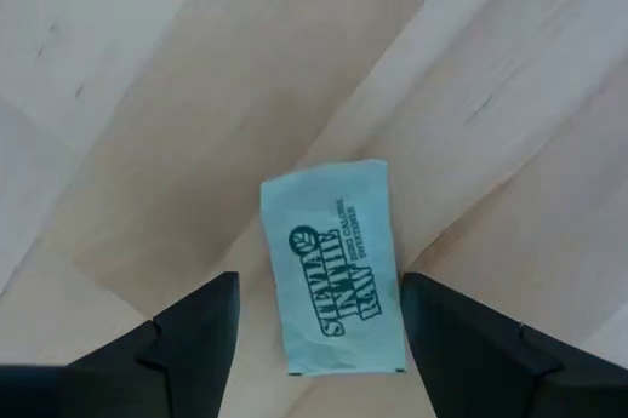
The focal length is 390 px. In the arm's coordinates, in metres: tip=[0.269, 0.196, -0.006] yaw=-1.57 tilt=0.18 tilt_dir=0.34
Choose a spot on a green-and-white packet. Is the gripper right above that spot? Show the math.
Green-and-white packet: pixel (324, 204)
Spot straight below the gripper: (308, 288)
Offset right in the image: about 0.003 m
Offset up in the image: about 0.024 m
Image right, in the arm's axes = (cos(yaw), sin(yaw)) = (cos(-1.57), sin(-1.57)) = (0.001, -1.000)
Image up, in the arm's axes = (-sin(yaw), cos(yaw)) = (1.000, 0.001)
Move = offset right * image right + offset up * image up = 0.003 * (0.001, -1.000) + 0.024 * (1.000, 0.001) = (0.024, -0.003) m
Target = tip + move = (0.269, 0.196) + (0.024, -0.003) = (0.293, 0.193) m
Length of the move = sqrt(0.024^2 + (-0.003)^2) = 0.024 m
Lined up (within 0.02 m)? 0.024 >= 0.02, so no
